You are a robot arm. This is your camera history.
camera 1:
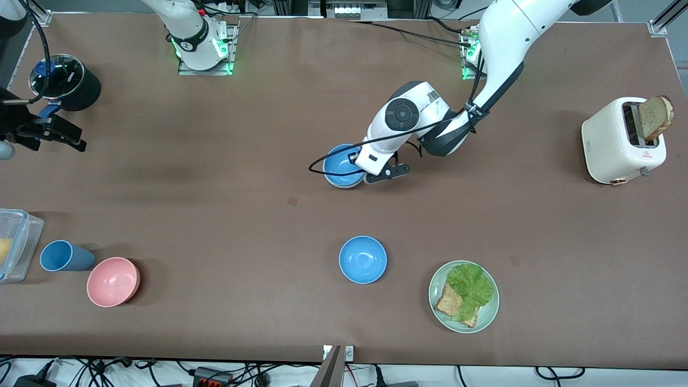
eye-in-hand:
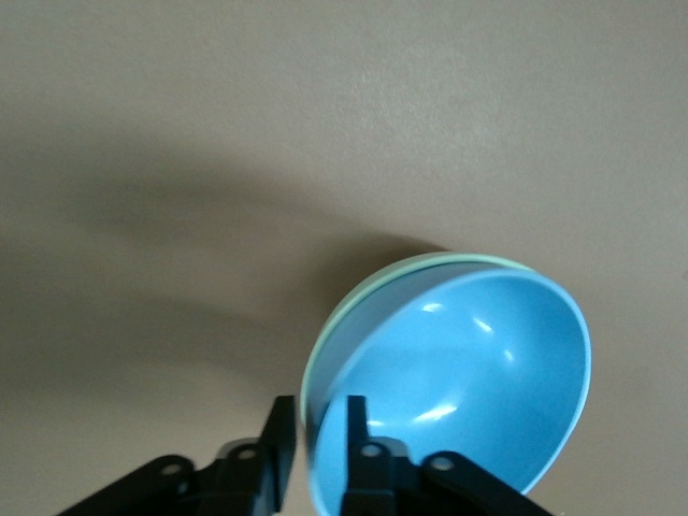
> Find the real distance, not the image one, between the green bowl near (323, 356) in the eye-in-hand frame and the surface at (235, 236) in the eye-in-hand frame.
roughly 80 millimetres
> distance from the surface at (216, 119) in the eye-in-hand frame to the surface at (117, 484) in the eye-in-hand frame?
roughly 150 millimetres
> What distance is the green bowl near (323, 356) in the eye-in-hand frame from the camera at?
roughly 170 millimetres
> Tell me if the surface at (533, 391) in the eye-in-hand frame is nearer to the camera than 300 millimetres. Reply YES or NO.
YES
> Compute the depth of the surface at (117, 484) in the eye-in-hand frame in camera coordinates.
roughly 104 millimetres
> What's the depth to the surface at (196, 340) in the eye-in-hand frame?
roughly 223 millimetres
